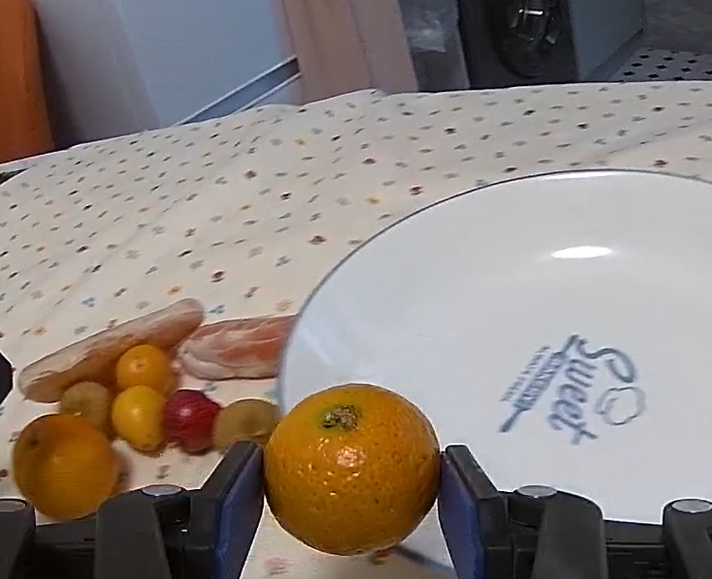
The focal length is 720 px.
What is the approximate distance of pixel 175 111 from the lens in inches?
43.67

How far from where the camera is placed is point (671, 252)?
0.276m

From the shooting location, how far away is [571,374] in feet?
0.841

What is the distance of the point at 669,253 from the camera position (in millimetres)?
276

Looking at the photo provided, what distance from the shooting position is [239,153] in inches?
20.29

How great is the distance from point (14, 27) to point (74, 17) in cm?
11.6

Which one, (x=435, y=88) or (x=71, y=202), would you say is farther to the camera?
(x=435, y=88)

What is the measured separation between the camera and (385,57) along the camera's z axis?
1.341 metres

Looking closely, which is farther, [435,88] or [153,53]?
[435,88]

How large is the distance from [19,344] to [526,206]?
27.8 cm

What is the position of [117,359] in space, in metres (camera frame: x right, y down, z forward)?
(-0.104, 0.030, 0.301)

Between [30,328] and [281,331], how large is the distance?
179 mm

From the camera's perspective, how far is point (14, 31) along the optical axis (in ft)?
3.445

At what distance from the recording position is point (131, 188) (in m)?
0.523

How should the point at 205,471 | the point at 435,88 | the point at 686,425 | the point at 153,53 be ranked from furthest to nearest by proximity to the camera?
the point at 435,88 → the point at 153,53 → the point at 205,471 → the point at 686,425

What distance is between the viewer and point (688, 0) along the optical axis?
92.88 inches

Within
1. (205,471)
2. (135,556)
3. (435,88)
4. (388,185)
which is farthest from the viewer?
(435,88)

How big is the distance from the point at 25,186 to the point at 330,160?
0.292 m

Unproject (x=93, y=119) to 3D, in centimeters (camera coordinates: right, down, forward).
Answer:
(-45.2, -29.2, 116.1)

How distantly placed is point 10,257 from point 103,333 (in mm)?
225

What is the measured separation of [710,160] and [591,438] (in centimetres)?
22.1

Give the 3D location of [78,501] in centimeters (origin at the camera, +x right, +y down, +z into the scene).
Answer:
(-10.2, 7.8, 24.5)

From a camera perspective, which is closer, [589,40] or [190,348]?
[190,348]
